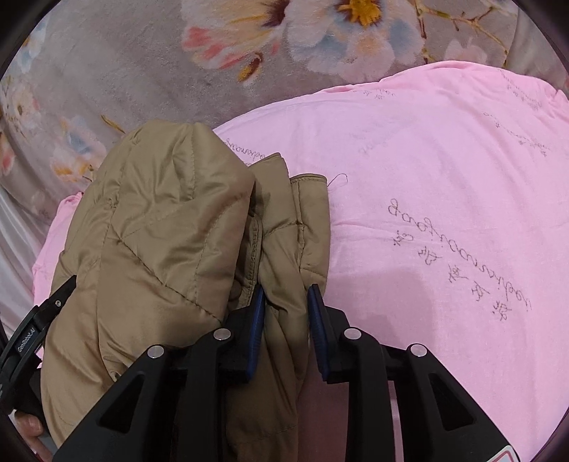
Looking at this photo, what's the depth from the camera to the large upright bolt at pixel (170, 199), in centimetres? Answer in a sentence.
This photo doesn't show any large upright bolt.
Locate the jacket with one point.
(160, 242)
